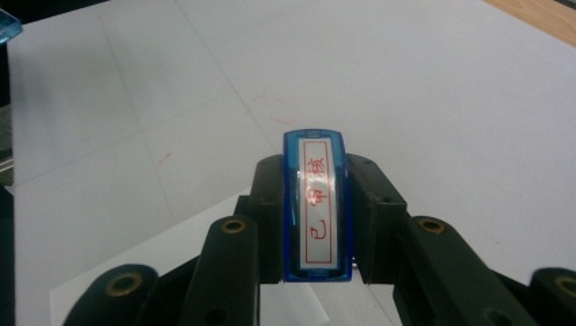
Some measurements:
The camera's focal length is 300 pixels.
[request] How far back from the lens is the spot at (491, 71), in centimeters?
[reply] 27.1
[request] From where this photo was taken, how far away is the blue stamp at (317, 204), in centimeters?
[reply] 8.3
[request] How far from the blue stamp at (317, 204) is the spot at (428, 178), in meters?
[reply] 0.164
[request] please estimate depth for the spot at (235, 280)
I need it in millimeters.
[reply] 54
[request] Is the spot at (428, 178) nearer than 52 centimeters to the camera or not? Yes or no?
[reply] Yes
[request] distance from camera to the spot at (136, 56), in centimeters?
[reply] 32.0
